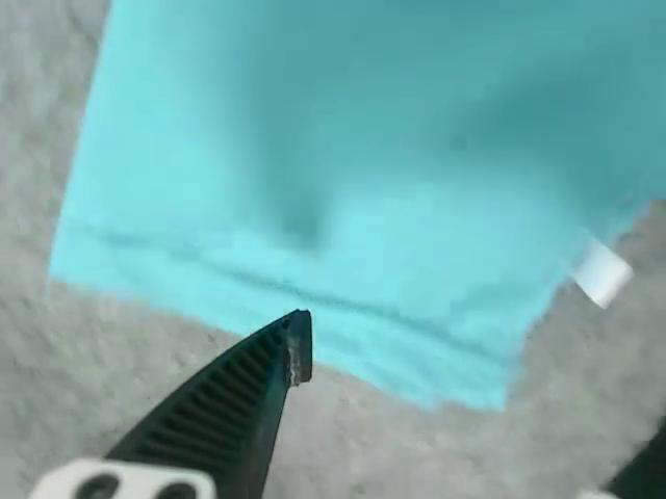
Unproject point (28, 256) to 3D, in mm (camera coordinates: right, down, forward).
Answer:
(-114, 2, 170)

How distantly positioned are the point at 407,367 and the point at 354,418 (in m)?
0.034

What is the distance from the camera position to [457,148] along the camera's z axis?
0.491 feet

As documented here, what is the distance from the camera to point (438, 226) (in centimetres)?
16.1

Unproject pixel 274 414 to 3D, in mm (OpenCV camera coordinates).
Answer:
(-15, 36, 103)

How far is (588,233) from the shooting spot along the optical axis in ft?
0.525

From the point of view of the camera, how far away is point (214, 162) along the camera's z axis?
0.154 metres

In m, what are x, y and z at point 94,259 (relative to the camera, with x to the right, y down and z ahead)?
(-0.090, 0.003, 0.169)

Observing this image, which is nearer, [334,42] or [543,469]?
[334,42]

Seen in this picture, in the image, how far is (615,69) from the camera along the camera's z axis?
0.454ft

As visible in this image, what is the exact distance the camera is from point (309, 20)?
136 millimetres

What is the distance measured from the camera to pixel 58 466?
21.3cm

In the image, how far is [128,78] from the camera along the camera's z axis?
5.67 inches

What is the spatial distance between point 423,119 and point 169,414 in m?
0.109

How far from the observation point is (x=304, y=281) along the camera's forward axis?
0.559 ft

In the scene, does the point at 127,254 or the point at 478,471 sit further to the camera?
the point at 478,471

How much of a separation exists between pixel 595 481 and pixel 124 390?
0.206m

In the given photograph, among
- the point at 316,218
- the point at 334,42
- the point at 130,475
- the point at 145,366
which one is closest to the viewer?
the point at 130,475

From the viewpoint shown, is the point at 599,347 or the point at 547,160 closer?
the point at 547,160

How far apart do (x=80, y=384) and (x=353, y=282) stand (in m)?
0.121

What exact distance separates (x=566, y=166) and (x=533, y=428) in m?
0.111

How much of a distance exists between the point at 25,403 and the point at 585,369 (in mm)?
230

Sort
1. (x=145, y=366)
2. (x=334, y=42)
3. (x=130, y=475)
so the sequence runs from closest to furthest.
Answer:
(x=130, y=475), (x=334, y=42), (x=145, y=366)
